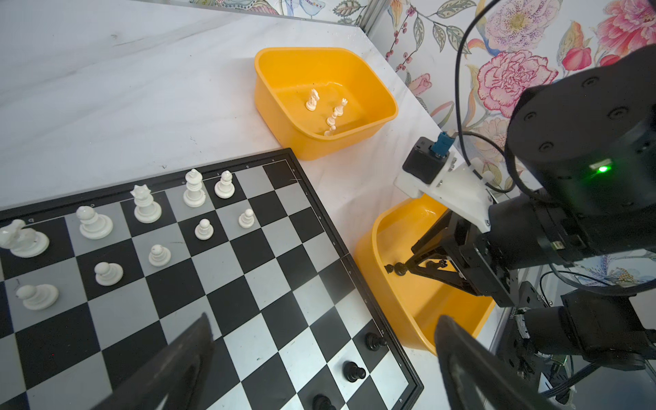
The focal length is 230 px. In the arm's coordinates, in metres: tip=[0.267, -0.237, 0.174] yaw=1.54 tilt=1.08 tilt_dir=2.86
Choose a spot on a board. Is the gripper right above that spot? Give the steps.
Board: at (274, 281)
Where the gripper would land: (254, 344)
Offset right in the image ~ 0.012 m
Offset up in the image ~ 0.053 m
Image right, in the arm's axes = (cos(yaw), sin(yaw)) = (cos(1.54), sin(1.54)) = (0.031, 1.000)
Image up, in the arm's axes = (-sin(yaw), cos(yaw)) = (-1.000, 0.031)
Move = offset right * image right + offset up * image up = 0.012 * (0.031, 1.000) + 0.053 * (-1.000, 0.031) = (-0.053, 0.014) m
Goal = tip + move = (0.267, -0.237) + (-0.053, 0.014) = (0.214, -0.223) m
Length of the move = sqrt((-0.053)**2 + 0.014**2) = 0.055 m
Lined up (within 0.02 m)? 0.055 >= 0.02, so no
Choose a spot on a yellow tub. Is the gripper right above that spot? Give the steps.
Yellow tub: at (292, 70)
Where the gripper would land: (254, 344)
Offset right in the image ~ 0.005 m
Offset up in the image ~ 0.371 m
Image right, in the arm's axes = (cos(yaw), sin(yaw)) = (cos(1.54), sin(1.54)) = (0.031, 1.000)
Image up, in the arm's axes = (-sin(yaw), cos(yaw)) = (-1.000, 0.031)
Move = offset right * image right + offset up * image up = 0.005 * (0.031, 1.000) + 0.371 * (-1.000, 0.031) = (-0.371, 0.017) m
Goal = tip + move = (0.267, -0.237) + (-0.371, 0.017) = (-0.104, -0.220) m
Length of the move = sqrt((-0.371)**2 + 0.017**2) = 0.371 m
Lined up (within 0.02 m)? 0.371 >= 0.02, so no
